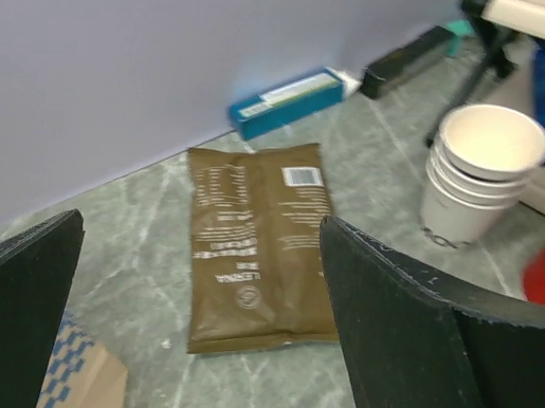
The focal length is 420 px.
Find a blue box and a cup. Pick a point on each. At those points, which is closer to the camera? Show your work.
Blue box: at (305, 95), depth ≈ 65.4 cm
Cup: at (493, 143), depth ≈ 40.6 cm
Comparison: 40.6 < 65.4
Answer: cup
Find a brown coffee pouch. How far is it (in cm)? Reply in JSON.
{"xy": [260, 206], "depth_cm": 53.5}
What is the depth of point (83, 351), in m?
0.355
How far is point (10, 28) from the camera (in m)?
0.448
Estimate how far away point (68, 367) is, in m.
0.340
